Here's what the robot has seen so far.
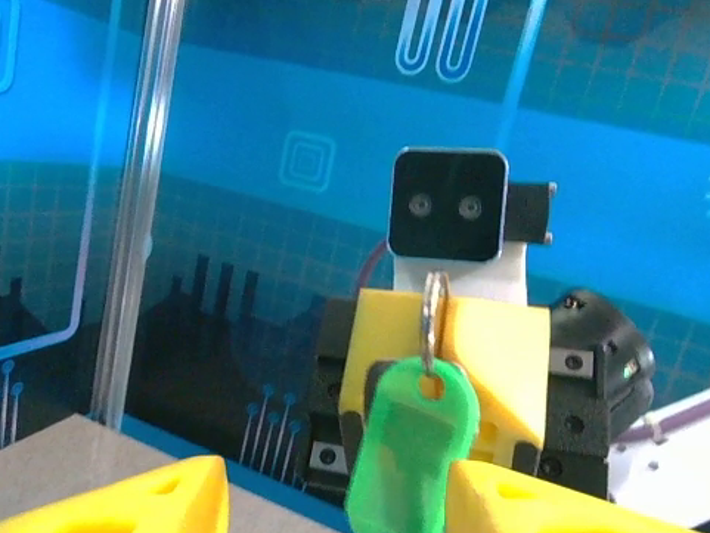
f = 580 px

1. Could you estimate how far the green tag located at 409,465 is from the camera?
Approximately 12.3 cm.
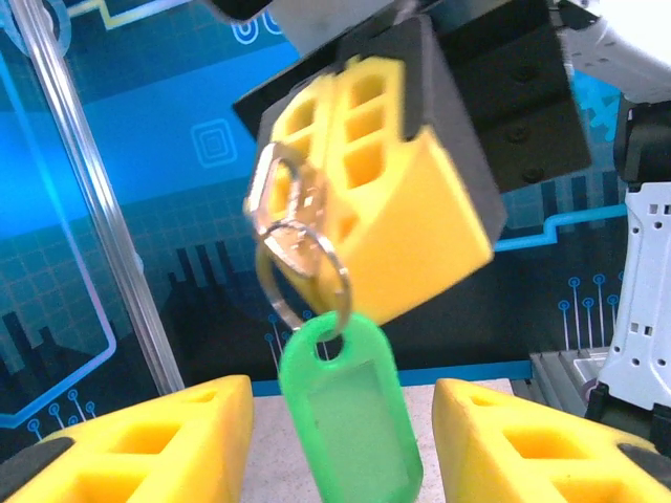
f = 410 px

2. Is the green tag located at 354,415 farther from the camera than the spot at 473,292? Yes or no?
No
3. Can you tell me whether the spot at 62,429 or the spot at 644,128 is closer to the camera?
the spot at 644,128
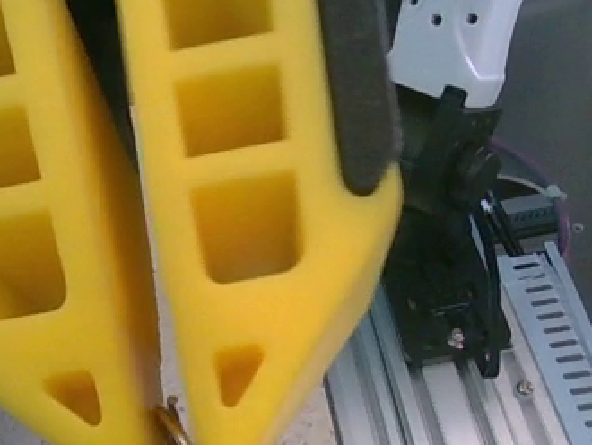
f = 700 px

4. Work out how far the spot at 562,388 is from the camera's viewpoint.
It's roughly 44.1 cm from the lens.
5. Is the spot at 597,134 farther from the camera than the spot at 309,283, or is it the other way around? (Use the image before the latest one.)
The spot at 597,134 is further.
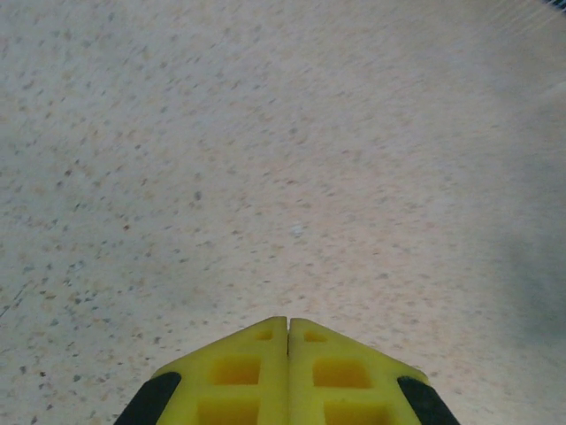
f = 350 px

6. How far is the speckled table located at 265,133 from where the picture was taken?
That's 22.9 cm.
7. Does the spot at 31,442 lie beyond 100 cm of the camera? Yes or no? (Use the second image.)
No
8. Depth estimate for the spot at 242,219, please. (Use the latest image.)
Roughly 20.3 cm from the viewpoint.
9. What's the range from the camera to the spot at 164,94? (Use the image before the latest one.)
Around 6.8 cm.
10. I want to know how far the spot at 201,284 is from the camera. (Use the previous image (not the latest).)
Depth: 6.7 cm.
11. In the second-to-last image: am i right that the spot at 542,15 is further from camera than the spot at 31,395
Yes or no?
Yes
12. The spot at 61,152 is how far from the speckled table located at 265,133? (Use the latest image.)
Looks like 11.7 cm.
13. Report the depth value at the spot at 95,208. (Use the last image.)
I'd estimate 16.9 cm.
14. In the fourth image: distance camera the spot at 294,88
25.2 cm.
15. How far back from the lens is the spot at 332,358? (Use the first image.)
Approximately 20.2 cm.
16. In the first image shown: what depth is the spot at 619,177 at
Estimated at 67.6 cm.
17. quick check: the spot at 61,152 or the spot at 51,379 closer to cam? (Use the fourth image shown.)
The spot at 51,379 sits closer.
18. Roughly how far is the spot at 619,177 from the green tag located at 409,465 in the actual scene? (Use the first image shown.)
They're about 64.2 cm apart.
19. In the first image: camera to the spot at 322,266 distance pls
Estimated at 80.7 cm.
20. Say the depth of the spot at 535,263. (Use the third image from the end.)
Roughly 65.8 cm.
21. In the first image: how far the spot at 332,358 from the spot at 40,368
About 75.4 cm.
